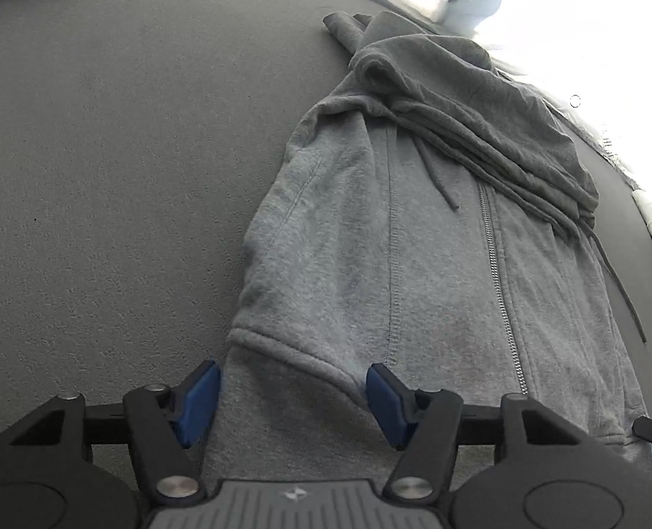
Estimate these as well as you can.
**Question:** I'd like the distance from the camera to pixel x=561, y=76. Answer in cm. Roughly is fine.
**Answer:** It's roughly 62 cm from the lens.

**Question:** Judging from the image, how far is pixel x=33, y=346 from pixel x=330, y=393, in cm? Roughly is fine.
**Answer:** They're about 13 cm apart.

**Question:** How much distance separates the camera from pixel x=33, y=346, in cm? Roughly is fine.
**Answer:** That's 13 cm.

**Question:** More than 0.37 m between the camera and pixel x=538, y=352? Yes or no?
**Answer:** No

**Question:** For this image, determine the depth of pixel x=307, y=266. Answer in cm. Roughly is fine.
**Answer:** It's roughly 18 cm from the lens.

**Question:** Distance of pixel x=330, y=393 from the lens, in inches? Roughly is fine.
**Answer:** Estimated at 6 in.

